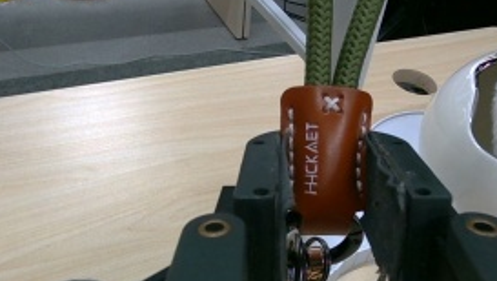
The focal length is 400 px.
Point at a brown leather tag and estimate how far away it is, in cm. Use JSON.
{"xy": [326, 156], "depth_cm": 10.3}
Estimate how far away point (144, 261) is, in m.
0.233
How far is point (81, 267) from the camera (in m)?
0.226
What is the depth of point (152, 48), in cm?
157.7
